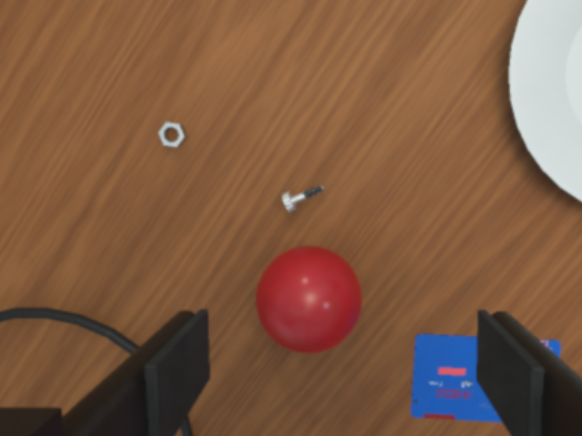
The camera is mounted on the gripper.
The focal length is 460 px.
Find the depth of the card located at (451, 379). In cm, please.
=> Its depth is about 28.0 cm.
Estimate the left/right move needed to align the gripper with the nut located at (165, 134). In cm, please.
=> 10.0 cm left, more or less.
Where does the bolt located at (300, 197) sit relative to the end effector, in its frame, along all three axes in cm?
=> The move is 2.3 cm left, 3.1 cm up and 13.5 cm forward.
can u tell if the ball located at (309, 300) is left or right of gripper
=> Looks like left.
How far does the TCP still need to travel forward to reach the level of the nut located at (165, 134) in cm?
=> About 13.8 cm along the axis.
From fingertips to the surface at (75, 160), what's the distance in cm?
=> Distance is 21.9 cm.
